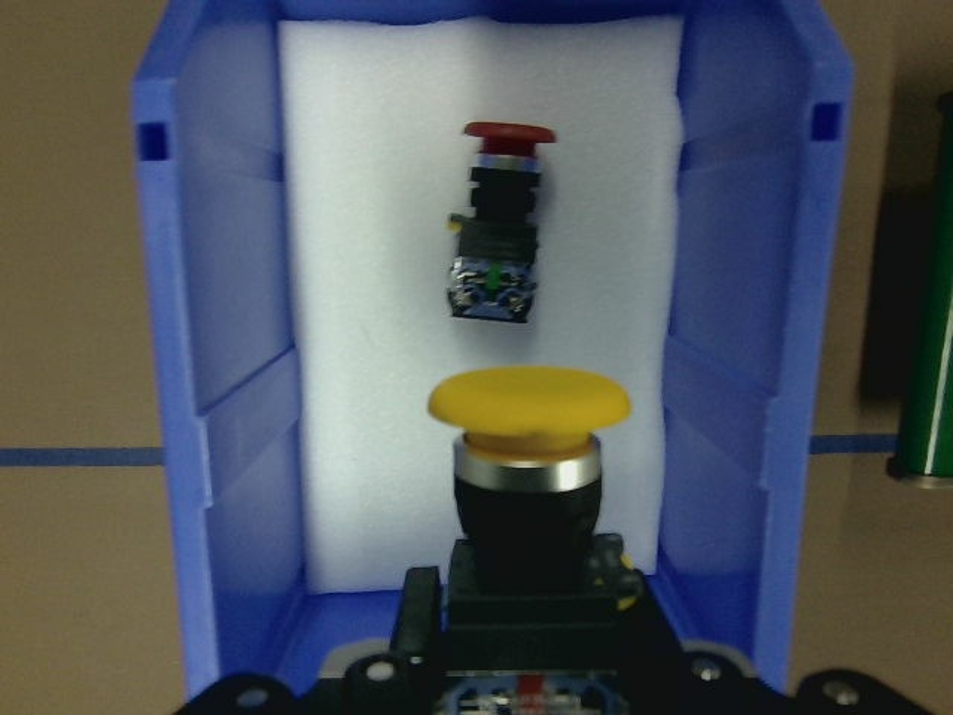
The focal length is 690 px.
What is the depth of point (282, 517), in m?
0.29
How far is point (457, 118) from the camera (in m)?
0.30
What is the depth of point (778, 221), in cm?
21.3
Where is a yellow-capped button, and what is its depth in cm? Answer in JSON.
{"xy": [521, 410], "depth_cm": 14.3}
